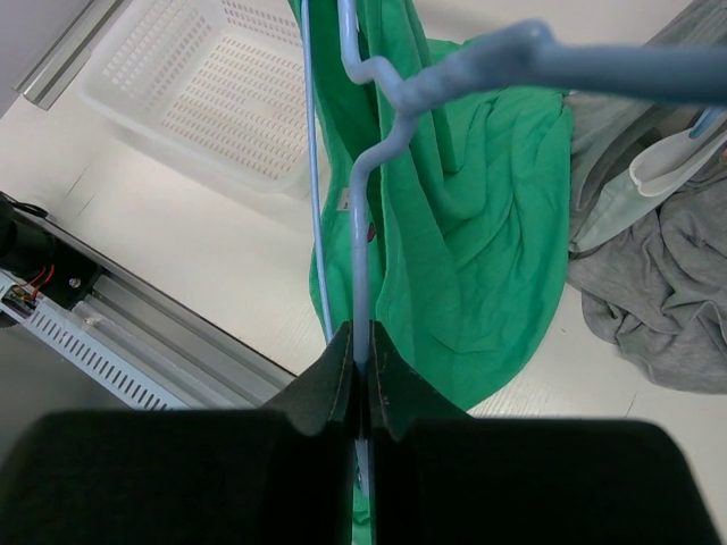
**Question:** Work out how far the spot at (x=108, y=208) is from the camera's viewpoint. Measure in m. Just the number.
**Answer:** 0.611

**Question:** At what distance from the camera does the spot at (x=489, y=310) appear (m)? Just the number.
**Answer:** 0.460

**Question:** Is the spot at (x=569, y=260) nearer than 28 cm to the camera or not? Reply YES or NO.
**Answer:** NO.

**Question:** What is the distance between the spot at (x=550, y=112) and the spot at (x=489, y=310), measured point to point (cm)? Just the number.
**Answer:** 20.3

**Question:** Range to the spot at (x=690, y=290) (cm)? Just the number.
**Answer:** 42.2

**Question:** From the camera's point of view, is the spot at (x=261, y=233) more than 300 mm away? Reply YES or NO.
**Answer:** YES.

